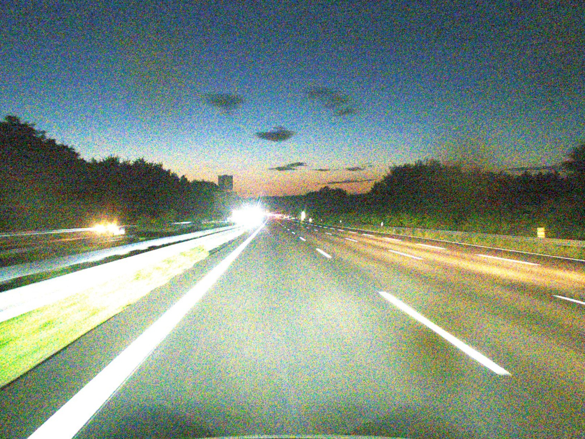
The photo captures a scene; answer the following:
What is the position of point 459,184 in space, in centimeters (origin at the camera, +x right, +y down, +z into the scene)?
(1826, -360, 6488)

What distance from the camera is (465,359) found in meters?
6.80

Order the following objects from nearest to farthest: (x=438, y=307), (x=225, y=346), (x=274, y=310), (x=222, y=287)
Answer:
(x=225, y=346) < (x=274, y=310) < (x=438, y=307) < (x=222, y=287)

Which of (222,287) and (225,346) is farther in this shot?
(222,287)

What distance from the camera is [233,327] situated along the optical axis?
8.41 metres

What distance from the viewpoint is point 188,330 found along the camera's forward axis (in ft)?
26.4

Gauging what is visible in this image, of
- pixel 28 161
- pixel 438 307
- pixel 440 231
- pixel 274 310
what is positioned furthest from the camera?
pixel 28 161

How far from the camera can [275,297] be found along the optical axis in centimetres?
1150

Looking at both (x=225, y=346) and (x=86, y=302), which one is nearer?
(x=225, y=346)

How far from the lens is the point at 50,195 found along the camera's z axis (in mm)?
75139

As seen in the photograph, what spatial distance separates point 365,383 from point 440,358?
1468mm

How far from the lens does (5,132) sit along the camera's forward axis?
6766 centimetres

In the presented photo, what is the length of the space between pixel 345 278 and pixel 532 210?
104 feet

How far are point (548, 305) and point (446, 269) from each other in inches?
301

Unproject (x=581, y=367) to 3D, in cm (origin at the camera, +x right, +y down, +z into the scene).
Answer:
(307, 151, 637)

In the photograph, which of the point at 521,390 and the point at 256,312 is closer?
the point at 521,390

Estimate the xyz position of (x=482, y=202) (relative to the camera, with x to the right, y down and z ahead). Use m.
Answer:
(16.25, -1.37, 51.01)

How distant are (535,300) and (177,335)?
292 inches

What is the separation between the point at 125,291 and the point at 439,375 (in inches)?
254

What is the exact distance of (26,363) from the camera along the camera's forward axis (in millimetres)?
5996

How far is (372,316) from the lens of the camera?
943cm

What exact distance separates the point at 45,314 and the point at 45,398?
2.60 m

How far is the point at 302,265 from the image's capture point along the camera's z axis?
19157 millimetres
